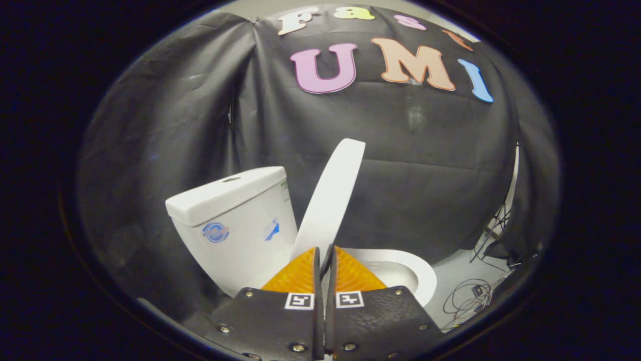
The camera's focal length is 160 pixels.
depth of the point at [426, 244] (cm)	65.1
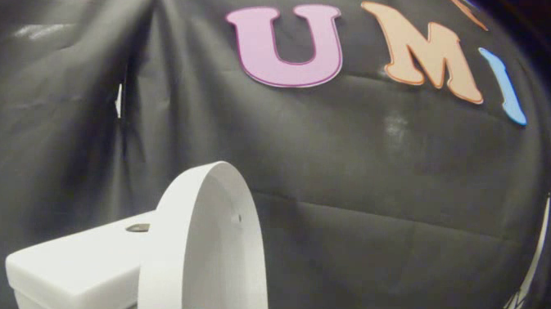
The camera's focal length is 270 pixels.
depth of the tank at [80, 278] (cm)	13.2
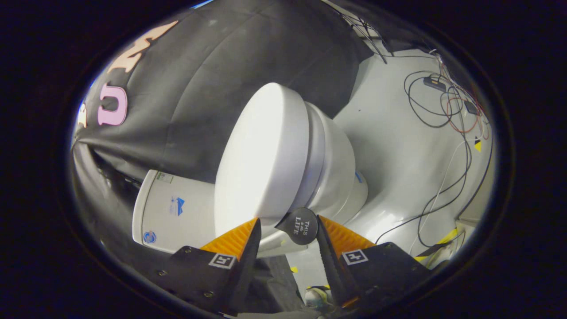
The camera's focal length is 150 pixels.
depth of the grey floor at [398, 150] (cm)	36.4
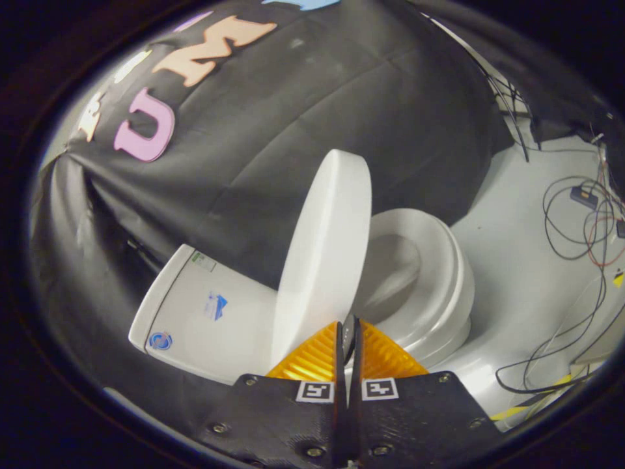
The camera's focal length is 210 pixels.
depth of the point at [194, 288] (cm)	42.6
